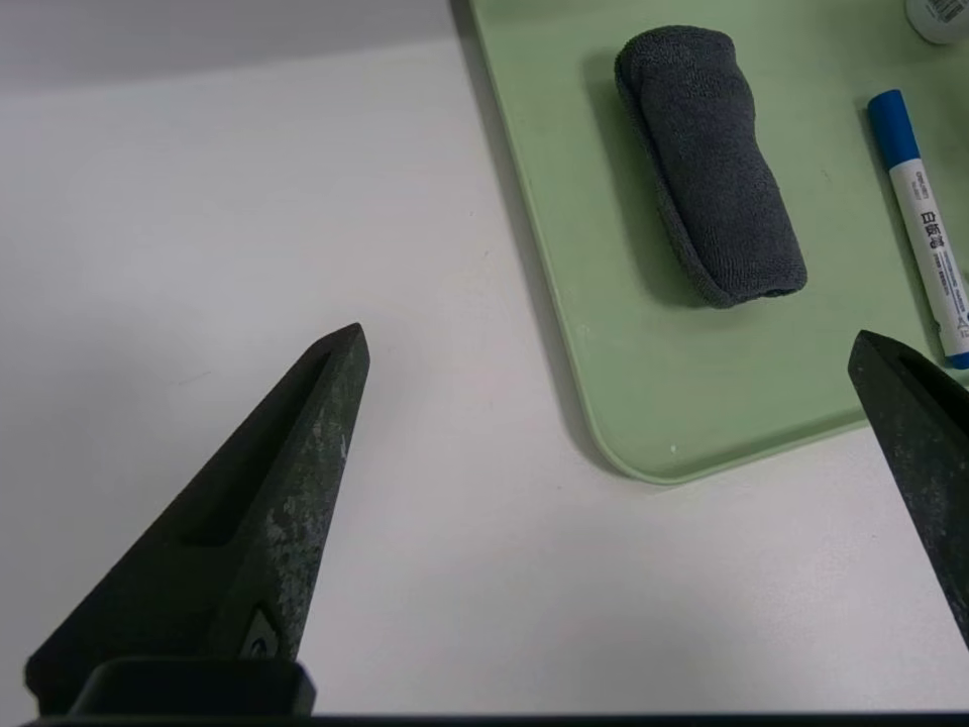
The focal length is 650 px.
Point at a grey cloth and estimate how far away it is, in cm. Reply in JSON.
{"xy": [684, 89], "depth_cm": 27.3}
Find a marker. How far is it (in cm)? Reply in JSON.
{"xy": [891, 124], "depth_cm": 32.6}
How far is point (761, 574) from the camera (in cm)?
28.7
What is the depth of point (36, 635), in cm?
22.8
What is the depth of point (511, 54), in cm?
30.4
